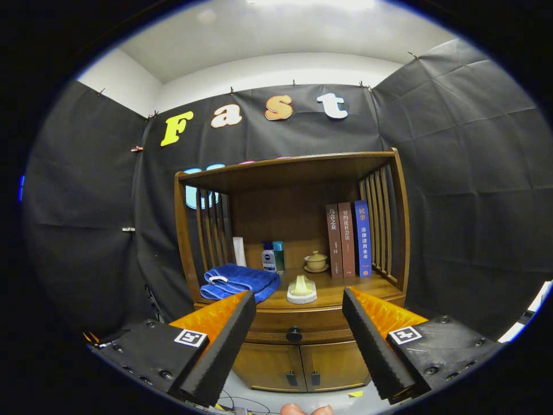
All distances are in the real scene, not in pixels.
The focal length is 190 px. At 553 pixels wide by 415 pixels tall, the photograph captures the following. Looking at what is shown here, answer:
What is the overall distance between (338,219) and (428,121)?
2.902 ft

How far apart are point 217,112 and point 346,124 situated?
0.96 meters

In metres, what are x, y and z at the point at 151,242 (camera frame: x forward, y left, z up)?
(1.140, 0.930, -0.279)

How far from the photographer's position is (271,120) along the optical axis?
3.871 feet

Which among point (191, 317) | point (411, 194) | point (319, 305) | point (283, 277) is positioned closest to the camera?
point (191, 317)

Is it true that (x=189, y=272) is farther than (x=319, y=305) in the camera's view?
Yes

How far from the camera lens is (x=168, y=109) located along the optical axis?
1344 millimetres

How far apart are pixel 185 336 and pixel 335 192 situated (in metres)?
0.72

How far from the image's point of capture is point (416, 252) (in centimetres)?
81.8

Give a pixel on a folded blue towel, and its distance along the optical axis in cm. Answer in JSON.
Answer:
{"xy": [239, 280], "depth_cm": 45.3}

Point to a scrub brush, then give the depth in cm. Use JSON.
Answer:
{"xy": [302, 290], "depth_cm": 40.2}

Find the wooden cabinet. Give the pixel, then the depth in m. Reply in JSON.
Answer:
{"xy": [294, 242], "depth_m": 0.722}

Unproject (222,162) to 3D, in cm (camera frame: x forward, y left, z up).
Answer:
(116.7, 35.5, 33.3)

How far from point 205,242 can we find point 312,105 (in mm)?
1248

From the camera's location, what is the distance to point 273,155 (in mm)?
1135

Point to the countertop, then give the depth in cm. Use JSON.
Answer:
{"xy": [337, 294], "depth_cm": 41.4}

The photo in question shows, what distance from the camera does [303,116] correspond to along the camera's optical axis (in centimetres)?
116.3

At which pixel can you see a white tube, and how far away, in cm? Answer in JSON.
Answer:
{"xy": [239, 251], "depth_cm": 68.1}

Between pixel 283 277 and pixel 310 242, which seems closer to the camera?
pixel 283 277

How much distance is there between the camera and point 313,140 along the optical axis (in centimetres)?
112.4

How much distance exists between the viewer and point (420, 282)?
2.448 ft

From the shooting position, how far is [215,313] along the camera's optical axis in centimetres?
9.8

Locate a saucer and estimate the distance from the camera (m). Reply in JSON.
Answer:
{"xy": [316, 270], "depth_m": 0.610}
